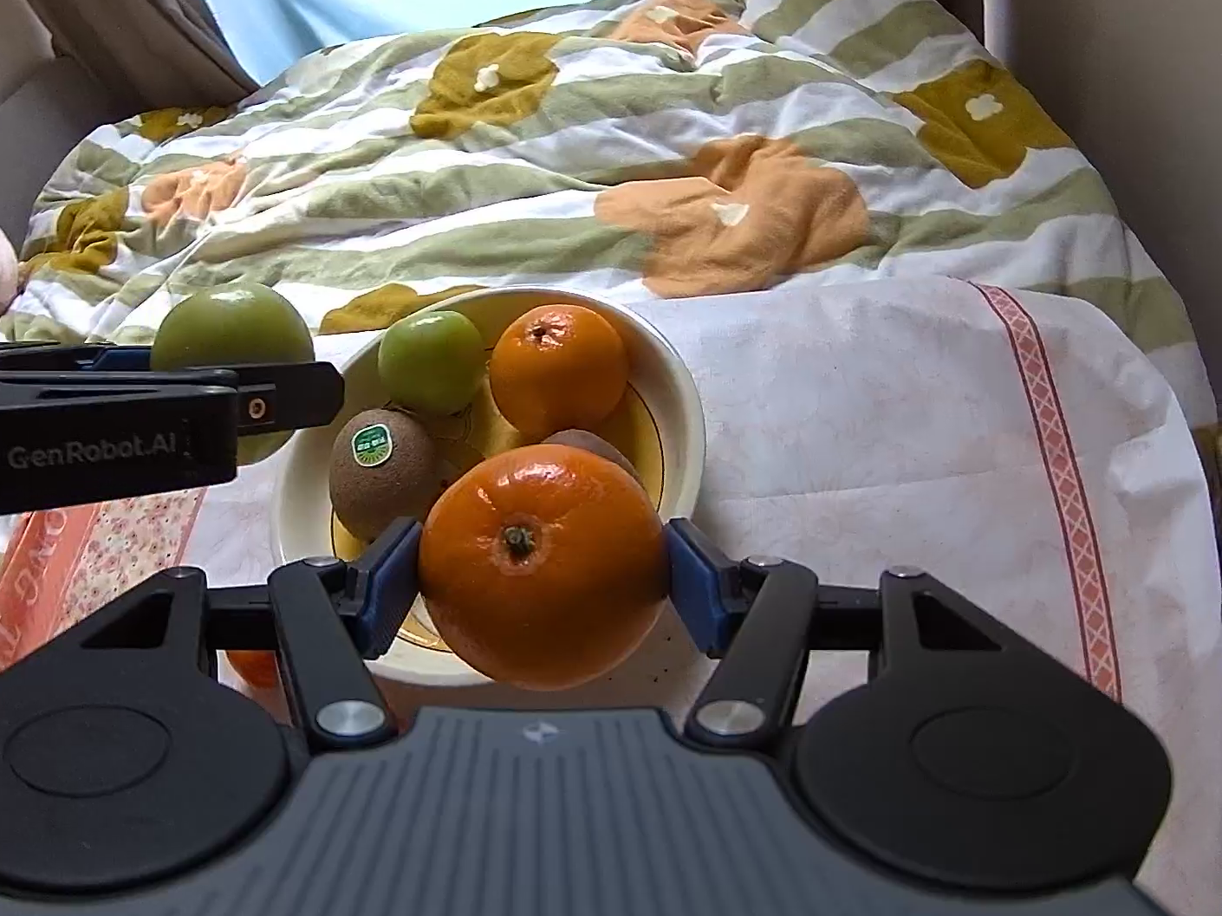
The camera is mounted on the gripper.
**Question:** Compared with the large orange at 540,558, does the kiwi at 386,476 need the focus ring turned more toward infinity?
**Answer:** yes

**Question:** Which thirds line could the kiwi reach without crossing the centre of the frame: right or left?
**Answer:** left

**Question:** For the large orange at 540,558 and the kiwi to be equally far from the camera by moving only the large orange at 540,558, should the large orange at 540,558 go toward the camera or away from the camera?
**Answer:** away from the camera

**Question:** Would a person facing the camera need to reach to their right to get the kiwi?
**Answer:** yes

